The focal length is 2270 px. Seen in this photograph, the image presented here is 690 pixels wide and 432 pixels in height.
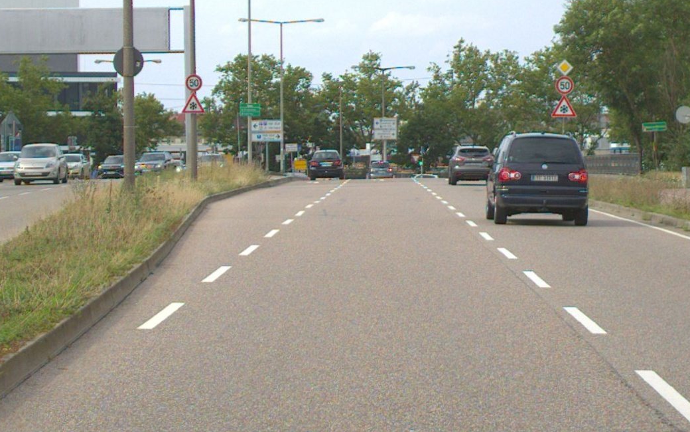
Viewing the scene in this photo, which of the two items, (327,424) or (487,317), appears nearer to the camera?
(327,424)

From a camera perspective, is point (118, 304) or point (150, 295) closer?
point (118, 304)

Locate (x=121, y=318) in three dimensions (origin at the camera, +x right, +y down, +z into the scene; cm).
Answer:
(-184, 84, 1868)

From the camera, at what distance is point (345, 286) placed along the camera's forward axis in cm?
2310

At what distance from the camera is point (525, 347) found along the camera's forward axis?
1656 centimetres

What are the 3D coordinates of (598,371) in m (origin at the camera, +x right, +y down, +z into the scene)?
(1.66, 1.01, 14.92)

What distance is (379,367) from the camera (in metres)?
15.1

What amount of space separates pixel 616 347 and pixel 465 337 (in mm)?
1356

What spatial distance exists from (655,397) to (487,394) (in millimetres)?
988

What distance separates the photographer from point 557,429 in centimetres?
1194

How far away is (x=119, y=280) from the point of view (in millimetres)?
19824

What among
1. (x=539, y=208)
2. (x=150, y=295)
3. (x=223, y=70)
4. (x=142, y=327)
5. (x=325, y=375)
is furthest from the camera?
(x=223, y=70)

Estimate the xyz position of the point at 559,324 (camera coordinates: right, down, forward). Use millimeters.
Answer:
(1780, 887, 18851)

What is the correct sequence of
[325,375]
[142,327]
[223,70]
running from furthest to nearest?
[223,70] > [142,327] > [325,375]

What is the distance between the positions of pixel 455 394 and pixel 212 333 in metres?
4.45

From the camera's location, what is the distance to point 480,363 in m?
15.4

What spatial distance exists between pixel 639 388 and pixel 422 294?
27.4 feet

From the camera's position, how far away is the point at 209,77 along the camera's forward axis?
3144 inches

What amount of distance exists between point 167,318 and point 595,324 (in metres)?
3.54

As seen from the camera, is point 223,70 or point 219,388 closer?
point 219,388

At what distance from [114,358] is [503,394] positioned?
321cm

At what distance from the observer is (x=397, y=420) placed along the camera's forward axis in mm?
12240

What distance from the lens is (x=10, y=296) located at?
1749cm
